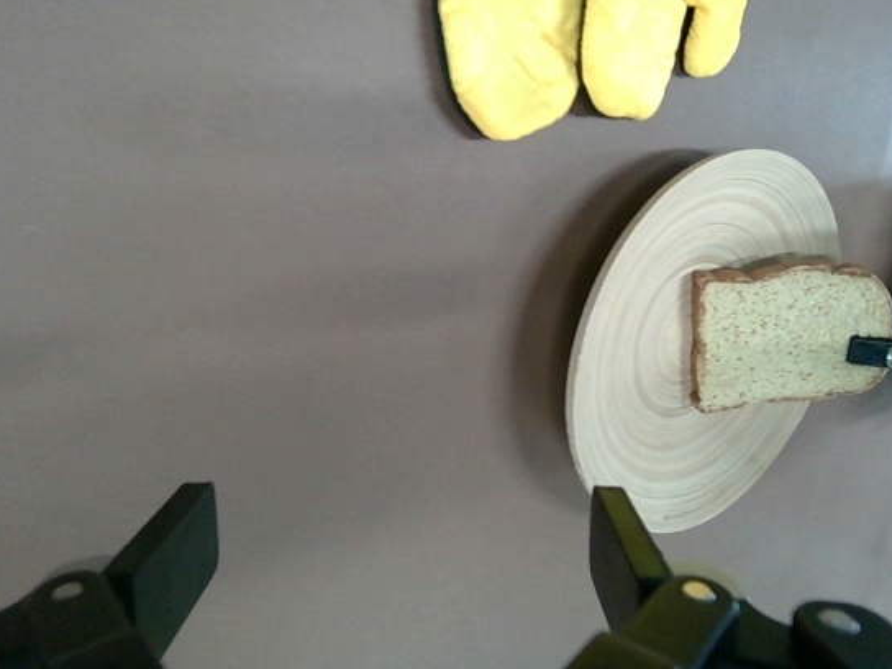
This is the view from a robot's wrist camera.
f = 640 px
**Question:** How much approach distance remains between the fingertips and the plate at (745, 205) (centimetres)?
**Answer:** 32.0

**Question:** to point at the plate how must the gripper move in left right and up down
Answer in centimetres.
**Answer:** 23.6 right and 9.2 up

